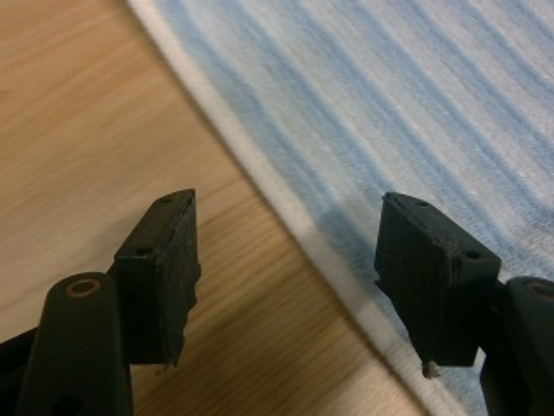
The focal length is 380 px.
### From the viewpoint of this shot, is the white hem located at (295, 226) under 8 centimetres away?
No.

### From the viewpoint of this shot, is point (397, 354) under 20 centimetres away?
Yes.

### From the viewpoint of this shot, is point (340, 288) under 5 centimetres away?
No.

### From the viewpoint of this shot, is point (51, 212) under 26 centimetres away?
Yes.

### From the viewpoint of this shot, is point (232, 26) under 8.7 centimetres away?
No.

